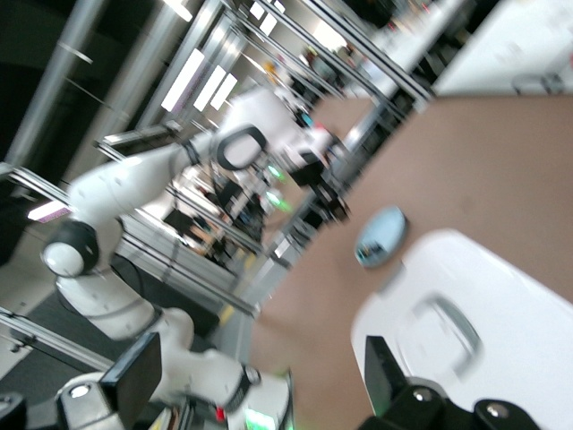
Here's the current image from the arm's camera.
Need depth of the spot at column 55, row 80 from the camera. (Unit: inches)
Approx. 45.5 inches
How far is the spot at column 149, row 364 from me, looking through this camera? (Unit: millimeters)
Approx. 137 millimeters
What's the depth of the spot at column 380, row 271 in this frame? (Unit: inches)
Approx. 35.0 inches
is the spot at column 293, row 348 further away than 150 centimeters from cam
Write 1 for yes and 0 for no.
0
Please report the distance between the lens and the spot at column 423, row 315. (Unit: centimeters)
Approx. 42.2 centimeters
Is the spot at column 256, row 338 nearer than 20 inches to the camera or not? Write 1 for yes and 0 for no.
0
